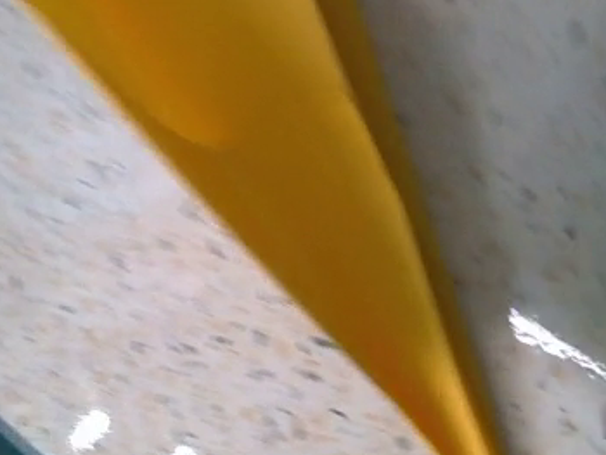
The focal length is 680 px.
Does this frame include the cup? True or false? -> False
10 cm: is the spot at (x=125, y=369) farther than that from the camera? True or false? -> True
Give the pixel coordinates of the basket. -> No basket in view
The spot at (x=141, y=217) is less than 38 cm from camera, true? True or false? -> True
